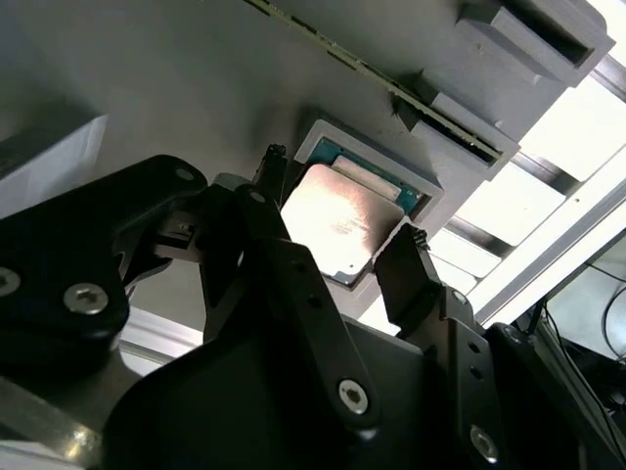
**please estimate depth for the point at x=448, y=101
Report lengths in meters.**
0.118 m

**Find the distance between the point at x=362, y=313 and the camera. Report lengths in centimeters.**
20.3 cm

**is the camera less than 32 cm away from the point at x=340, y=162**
Yes

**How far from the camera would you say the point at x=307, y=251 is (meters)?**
0.095 m

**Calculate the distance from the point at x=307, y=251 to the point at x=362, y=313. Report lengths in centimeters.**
11.8 cm

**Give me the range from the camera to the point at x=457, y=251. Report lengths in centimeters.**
18.8 cm

